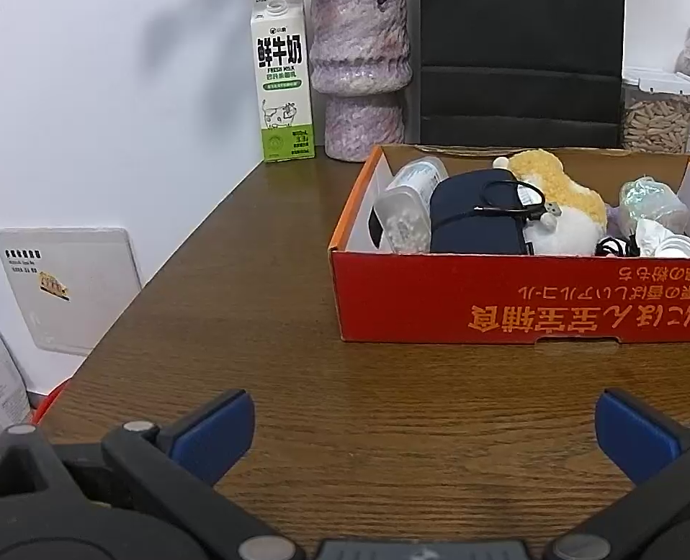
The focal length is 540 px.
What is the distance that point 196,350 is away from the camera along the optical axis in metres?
0.379

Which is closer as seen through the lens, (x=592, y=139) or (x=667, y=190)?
(x=667, y=190)

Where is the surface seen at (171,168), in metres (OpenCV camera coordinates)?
(-0.308, -0.190, 0.896)

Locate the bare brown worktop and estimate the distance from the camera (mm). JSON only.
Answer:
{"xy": [287, 391], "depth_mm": 334}

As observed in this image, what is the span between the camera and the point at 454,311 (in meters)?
0.336

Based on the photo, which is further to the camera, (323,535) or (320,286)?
(320,286)

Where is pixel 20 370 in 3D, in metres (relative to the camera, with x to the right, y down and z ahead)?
(-0.935, 0.259, 1.320)

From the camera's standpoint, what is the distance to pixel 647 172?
18.63 inches

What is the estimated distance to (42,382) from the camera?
4.310ft

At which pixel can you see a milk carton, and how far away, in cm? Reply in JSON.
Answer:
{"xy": [281, 76], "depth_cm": 67.7}

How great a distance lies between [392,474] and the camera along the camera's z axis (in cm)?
26.9

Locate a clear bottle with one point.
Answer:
(410,208)

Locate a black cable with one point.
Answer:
(514, 204)

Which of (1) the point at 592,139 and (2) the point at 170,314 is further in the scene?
(1) the point at 592,139

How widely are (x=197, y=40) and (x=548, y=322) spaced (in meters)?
0.704

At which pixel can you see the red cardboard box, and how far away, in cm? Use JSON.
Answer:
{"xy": [565, 301], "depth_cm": 31.8}

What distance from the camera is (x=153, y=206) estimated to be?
94.3cm

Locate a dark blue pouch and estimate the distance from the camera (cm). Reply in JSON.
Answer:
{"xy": [475, 226], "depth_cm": 37.3}

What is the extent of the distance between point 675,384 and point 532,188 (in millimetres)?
182

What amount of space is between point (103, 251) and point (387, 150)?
2.397 ft

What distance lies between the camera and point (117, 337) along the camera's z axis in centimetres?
40.4

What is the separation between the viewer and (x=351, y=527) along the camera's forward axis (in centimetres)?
24.3

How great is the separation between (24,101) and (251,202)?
0.656 m
